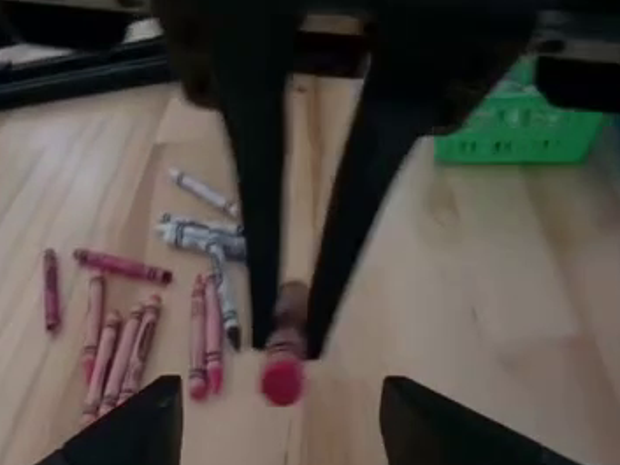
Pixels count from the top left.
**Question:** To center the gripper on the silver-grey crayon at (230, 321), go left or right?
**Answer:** left

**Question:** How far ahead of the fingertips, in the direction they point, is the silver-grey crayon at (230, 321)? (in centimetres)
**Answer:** 20 cm

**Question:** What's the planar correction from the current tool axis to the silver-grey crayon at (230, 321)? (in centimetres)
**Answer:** left by 2 cm; down by 6 cm

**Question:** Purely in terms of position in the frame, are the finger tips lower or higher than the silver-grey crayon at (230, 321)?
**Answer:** lower

